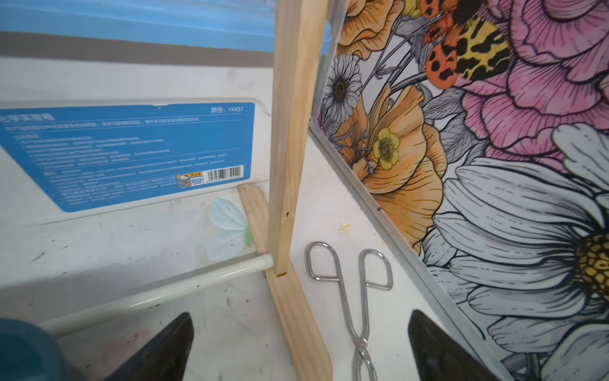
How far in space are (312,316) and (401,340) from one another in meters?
0.095

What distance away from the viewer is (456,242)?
0.955ft

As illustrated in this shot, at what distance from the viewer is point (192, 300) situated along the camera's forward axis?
0.628 ft

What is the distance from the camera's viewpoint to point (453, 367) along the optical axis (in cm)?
6.7

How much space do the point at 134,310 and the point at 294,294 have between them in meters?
0.130

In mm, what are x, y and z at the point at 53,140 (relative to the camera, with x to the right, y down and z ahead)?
(-181, -41, 156)

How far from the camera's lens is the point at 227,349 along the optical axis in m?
0.175

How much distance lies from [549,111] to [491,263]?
0.527ft

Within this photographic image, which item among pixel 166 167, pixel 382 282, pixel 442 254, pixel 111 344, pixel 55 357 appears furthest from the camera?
pixel 442 254

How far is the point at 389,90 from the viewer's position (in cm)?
34.7

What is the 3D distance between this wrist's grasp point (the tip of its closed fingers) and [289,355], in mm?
113

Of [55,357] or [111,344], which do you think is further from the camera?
[111,344]

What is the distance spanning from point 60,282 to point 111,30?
0.646 ft

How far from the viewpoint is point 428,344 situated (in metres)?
0.079

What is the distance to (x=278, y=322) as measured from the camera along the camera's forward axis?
0.195 meters

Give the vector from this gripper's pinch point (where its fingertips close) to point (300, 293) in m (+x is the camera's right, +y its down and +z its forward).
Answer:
(0.001, 0.036, 0.113)

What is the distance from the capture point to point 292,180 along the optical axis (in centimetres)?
13.3

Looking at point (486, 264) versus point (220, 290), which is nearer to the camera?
point (220, 290)

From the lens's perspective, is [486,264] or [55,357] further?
[486,264]

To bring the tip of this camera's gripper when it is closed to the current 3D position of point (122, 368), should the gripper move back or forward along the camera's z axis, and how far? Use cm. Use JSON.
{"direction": "back", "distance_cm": 3.0}

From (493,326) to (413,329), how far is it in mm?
282

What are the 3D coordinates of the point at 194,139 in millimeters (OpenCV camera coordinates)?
(-102, -54, 207)

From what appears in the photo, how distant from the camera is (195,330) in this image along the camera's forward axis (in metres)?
0.178

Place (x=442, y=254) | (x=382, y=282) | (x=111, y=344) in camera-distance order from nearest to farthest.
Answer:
(x=111, y=344) → (x=382, y=282) → (x=442, y=254)

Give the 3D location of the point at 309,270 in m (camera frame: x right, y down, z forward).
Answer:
(0.011, 0.073, 0.236)

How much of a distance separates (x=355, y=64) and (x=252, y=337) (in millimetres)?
438

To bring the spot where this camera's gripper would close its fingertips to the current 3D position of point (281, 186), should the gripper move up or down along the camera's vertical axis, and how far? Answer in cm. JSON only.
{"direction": "up", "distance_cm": 5.8}
